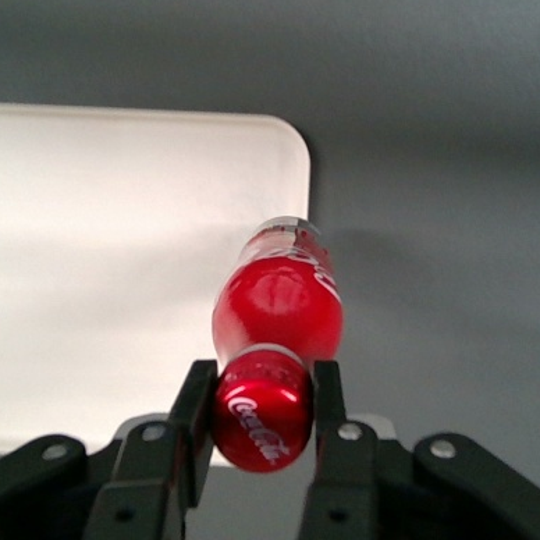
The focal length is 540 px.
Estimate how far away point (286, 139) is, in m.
0.403
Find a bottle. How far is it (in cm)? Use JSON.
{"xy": [277, 318], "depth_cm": 18.8}
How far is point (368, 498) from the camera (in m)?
0.081
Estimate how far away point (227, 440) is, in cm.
14.0
